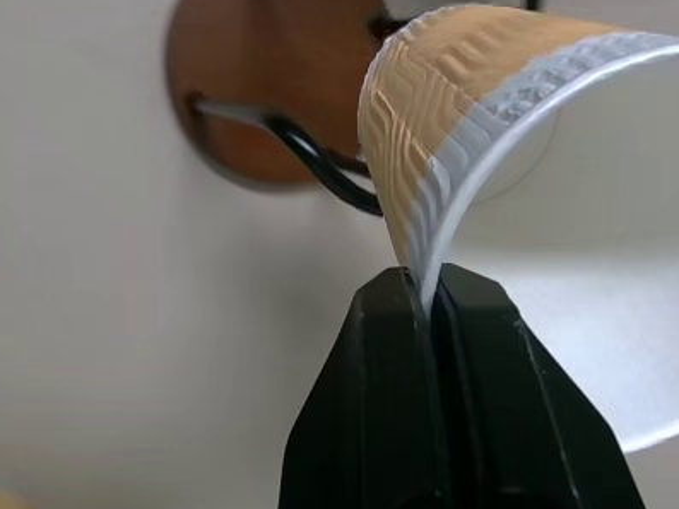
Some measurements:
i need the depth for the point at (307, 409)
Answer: approximately 2.8 inches
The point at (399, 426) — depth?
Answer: approximately 2.6 inches
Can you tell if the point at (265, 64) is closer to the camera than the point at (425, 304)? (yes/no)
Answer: no
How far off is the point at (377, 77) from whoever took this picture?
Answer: approximately 5.4 inches
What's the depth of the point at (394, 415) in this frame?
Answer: approximately 2.6 inches
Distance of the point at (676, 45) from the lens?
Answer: approximately 3.4 inches
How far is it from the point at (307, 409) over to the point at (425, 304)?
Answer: approximately 0.9 inches
